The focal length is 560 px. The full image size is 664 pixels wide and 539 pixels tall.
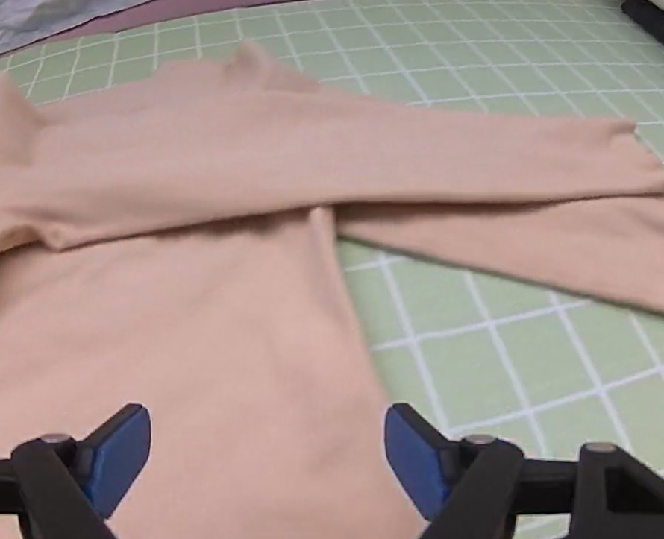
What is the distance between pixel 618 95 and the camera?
0.400 metres

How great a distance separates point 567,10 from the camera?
52.4cm

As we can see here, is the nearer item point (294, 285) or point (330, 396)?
point (330, 396)

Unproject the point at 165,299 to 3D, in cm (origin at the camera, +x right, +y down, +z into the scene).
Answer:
(-7.8, 1.4, 25.1)

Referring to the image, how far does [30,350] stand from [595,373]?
0.261m

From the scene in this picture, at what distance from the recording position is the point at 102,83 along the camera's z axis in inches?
16.25

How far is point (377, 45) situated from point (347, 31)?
0.124 feet

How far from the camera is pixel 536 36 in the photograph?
1.541 ft

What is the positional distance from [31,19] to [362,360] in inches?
18.84

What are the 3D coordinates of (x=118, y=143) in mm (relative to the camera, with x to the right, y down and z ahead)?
(-137, -82, 334)

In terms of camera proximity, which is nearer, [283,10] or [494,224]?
[494,224]

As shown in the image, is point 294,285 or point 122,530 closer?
point 122,530

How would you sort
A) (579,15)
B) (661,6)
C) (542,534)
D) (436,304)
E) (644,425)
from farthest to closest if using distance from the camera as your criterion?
(579,15) → (661,6) → (436,304) → (644,425) → (542,534)

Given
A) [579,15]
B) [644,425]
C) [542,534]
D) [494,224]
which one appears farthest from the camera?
[579,15]

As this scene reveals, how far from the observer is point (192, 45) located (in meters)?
0.451

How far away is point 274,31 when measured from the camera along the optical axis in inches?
18.31

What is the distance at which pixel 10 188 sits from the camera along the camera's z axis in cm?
28.6

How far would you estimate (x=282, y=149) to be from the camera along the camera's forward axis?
12.47 inches

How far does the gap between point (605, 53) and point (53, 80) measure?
1.667 ft

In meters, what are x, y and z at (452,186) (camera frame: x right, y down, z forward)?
(0.065, -0.044, 0.293)

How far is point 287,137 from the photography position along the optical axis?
1.082 feet

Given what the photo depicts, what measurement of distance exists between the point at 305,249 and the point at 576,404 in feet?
0.481

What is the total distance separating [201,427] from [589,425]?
6.37 inches
